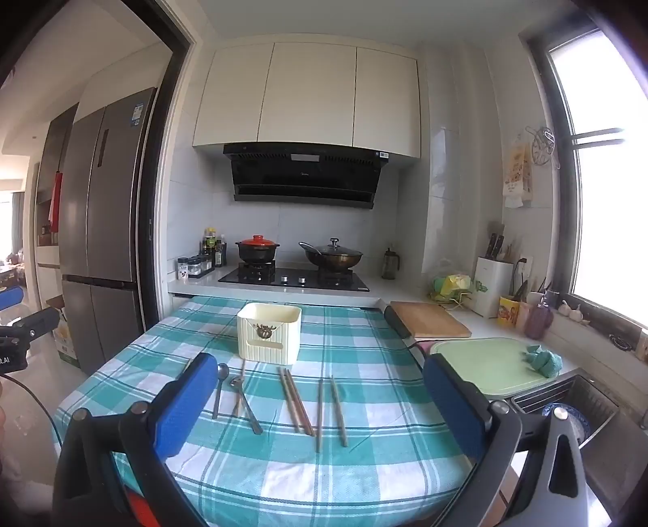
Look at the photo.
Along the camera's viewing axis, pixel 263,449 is 34.7 centimetres out.
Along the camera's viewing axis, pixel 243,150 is 114.1 centimetres out.
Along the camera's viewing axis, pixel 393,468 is 31.1 centimetres out.
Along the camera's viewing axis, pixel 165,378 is 48.4 centimetres out.
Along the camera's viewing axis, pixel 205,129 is 108.9 centimetres out.
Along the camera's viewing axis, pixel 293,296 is 109.9 centimetres out.
